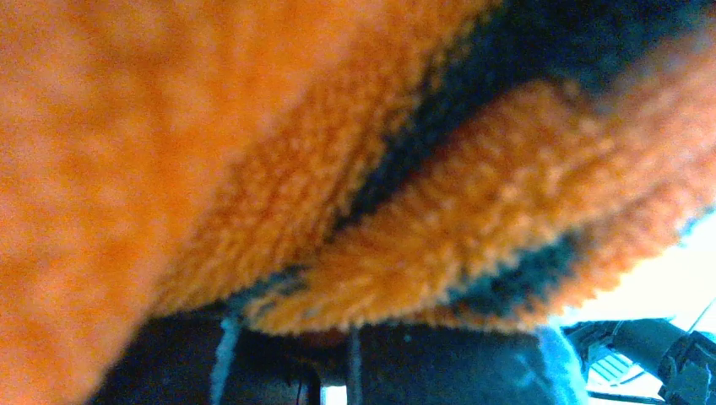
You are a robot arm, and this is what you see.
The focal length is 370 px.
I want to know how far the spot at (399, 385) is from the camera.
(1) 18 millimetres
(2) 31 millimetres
2
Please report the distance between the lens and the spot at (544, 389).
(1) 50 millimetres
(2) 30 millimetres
2
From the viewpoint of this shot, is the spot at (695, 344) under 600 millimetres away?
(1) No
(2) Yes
2
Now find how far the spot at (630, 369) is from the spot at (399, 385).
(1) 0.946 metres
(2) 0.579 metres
2
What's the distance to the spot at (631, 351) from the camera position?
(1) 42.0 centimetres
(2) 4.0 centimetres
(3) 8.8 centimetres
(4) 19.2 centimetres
1
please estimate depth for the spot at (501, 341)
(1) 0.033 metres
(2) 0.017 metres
1
